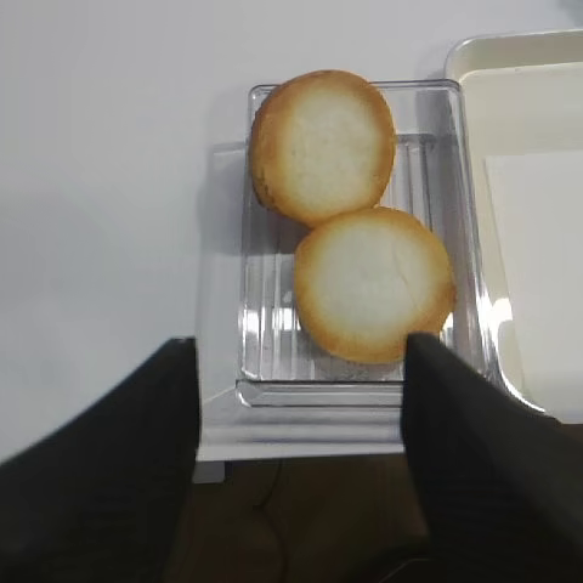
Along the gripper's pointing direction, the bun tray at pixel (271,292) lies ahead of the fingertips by 24.6 centimetres.
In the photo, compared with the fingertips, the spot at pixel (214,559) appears lower.
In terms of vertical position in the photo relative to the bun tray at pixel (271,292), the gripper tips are further down.
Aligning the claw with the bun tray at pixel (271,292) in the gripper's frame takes 1.3 centimetres to the left and 8.6 centimetres down.
